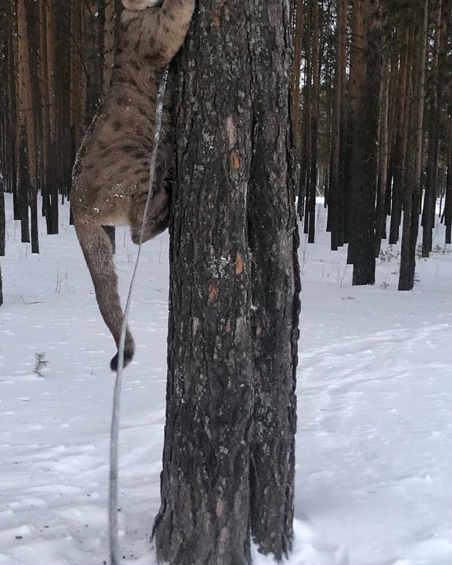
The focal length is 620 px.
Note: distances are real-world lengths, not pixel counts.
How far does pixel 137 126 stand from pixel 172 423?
1.43 meters

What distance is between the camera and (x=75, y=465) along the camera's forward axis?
12.6 feet

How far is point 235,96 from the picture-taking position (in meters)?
2.57

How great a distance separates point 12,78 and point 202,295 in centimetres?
2558

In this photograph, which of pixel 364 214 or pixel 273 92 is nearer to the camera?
pixel 273 92

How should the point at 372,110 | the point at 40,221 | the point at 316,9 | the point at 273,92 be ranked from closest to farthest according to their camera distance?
the point at 273,92, the point at 372,110, the point at 316,9, the point at 40,221

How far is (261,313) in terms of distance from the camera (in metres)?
2.76

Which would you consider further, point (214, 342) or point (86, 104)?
point (86, 104)

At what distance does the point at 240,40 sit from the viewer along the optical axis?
2566 mm

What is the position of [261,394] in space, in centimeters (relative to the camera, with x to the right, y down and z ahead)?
(15, 50, 279)

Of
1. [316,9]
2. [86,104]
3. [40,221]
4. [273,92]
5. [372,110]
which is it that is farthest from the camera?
[40,221]

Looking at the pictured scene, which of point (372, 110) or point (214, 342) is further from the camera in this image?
point (372, 110)

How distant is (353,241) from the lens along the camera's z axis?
468 inches

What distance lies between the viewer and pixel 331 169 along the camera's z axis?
20700 millimetres

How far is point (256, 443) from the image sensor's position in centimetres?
278

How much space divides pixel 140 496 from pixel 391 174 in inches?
786

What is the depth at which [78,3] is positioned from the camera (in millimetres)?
19126

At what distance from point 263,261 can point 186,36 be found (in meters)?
1.03

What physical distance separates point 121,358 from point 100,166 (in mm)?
1238

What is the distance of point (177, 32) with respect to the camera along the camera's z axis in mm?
2644

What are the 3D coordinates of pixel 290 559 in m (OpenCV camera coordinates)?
(0.28, 1.24, 2.83)

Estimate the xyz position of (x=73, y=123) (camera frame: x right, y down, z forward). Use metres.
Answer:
(-5.36, -5.59, 21.42)

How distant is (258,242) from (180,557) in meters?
1.41
